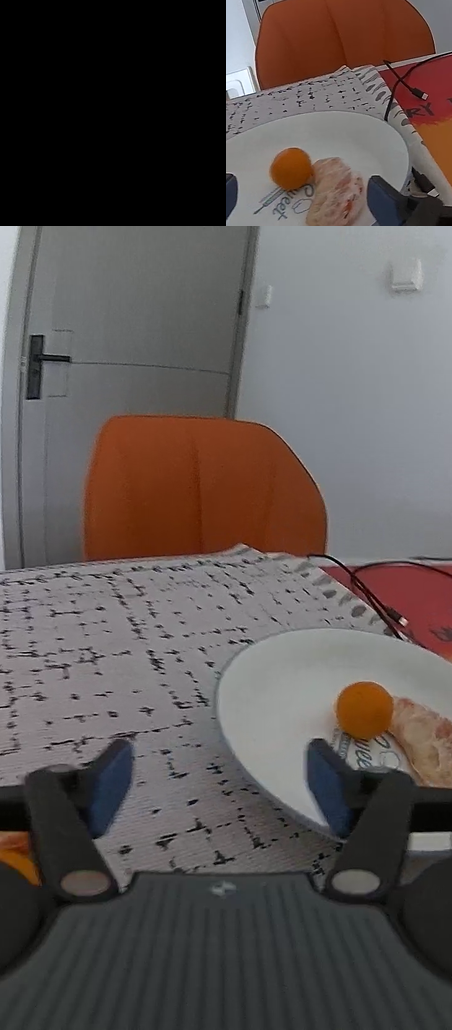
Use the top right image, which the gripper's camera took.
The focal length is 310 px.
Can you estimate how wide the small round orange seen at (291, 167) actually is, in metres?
0.038 m
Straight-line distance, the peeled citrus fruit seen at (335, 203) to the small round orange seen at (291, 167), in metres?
0.058 m
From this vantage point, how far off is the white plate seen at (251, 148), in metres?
0.316 m
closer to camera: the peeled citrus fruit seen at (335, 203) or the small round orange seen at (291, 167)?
the peeled citrus fruit
